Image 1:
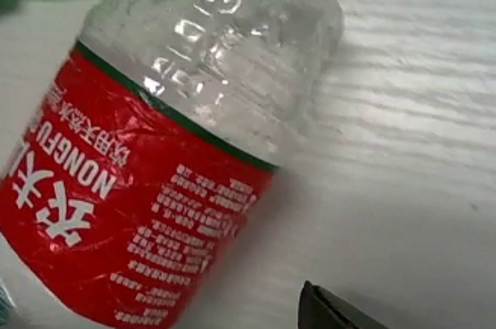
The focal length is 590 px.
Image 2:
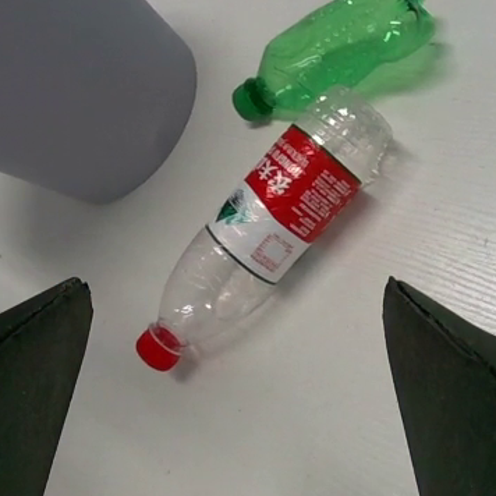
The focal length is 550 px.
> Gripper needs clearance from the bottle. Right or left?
Left
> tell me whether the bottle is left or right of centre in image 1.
Left
